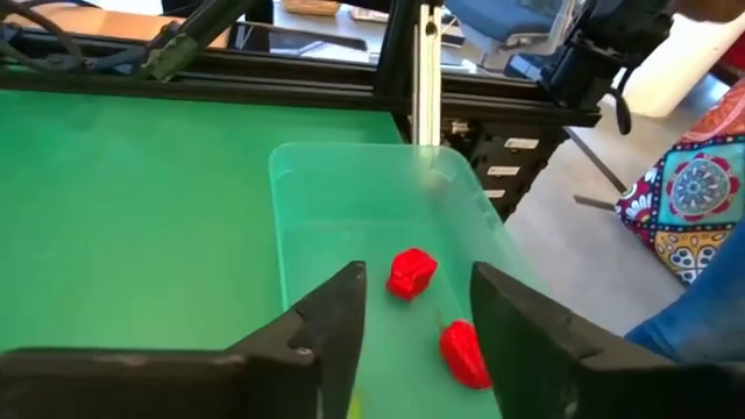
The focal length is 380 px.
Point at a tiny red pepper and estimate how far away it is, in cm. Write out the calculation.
Position in the image: (459, 348)
Edges: (452, 324), (472, 387)
Apparent size = √((472 - 452)² + (387 - 324)²) = 66 px
Real size ≈ 3.6 cm
Distance from the camera = focal length · real size / apparent size = 380 · 3.6 / 66 = 20.7 cm
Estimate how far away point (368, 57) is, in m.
0.450
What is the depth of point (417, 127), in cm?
33.1
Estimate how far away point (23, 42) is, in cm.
30.8
